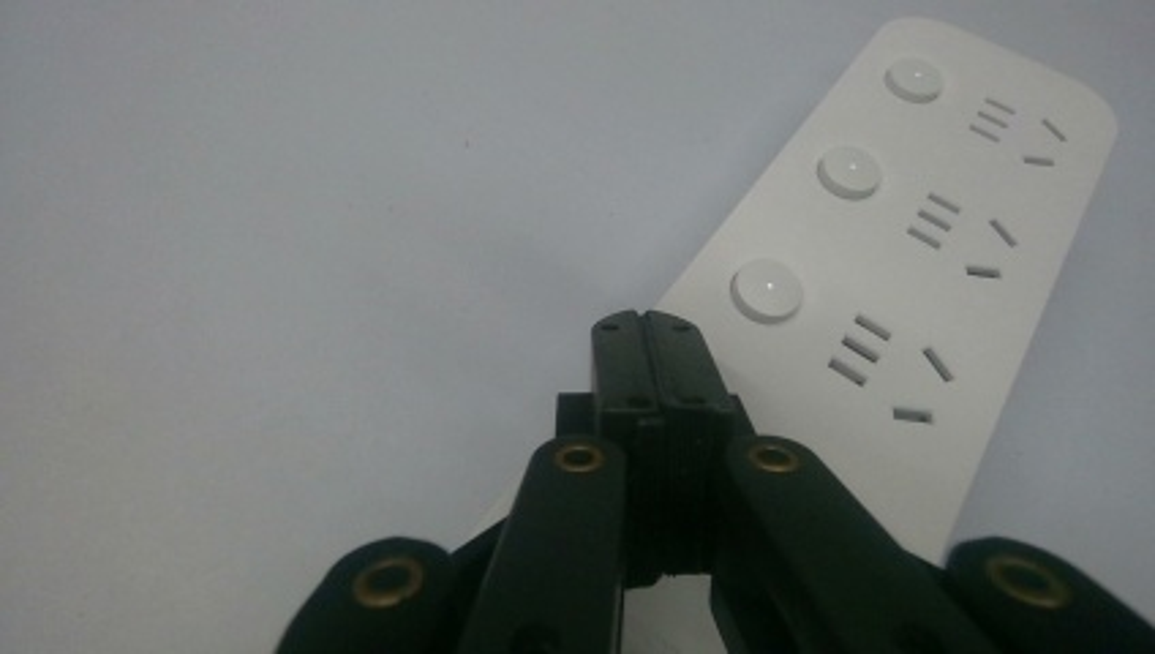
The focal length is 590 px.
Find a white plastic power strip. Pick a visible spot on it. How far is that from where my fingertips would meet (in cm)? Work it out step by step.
Where the fingertips would meet: pixel (623, 361), depth ~ 11.2 cm
White plastic power strip: pixel (913, 257), depth ~ 12.5 cm
Forward = object depth - fingertip depth = 12.5 - 11.2 = 1.3 cm
Right of the fingertips ~ 6.3 cm
Down from the fingertips ~ -2.1 cm
Distance = sqrt(forward**2 + right**2 + down**2) = sqrt(1.3**2 + 6.3**2 + (-2.1)**2) = 6.8 cm
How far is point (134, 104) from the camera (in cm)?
18.0
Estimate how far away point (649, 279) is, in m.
0.158
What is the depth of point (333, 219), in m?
0.163
